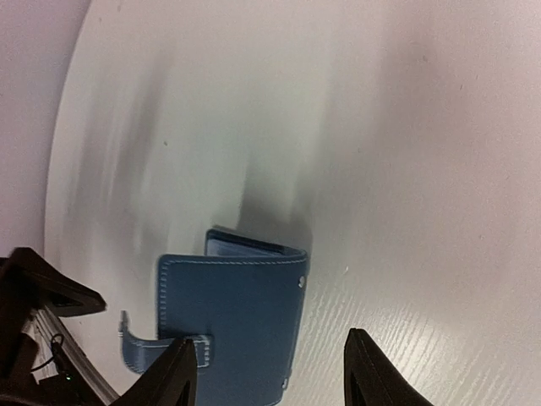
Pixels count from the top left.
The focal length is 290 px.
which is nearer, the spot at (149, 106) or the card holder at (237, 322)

The card holder at (237, 322).

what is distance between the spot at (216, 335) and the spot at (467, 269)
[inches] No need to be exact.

Around 5 in.

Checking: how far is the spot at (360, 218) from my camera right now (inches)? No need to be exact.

Around 6 in.

